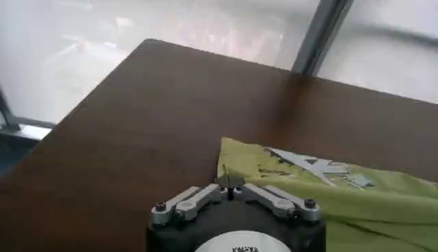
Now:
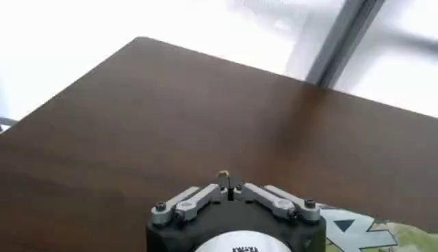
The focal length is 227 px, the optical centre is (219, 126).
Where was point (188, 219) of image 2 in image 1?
on the gripper
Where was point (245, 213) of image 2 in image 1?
on the gripper
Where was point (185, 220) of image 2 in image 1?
on the gripper
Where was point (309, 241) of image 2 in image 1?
on the gripper
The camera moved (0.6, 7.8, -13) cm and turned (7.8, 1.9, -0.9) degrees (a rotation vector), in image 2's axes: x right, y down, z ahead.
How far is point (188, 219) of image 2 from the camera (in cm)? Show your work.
In image 1: it moves with the camera, so can't triangulate
Estimated depth ≈ 12.0 cm
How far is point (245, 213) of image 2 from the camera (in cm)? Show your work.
In image 1: it moves with the camera, so can't triangulate
Estimated depth ≈ 12.6 cm
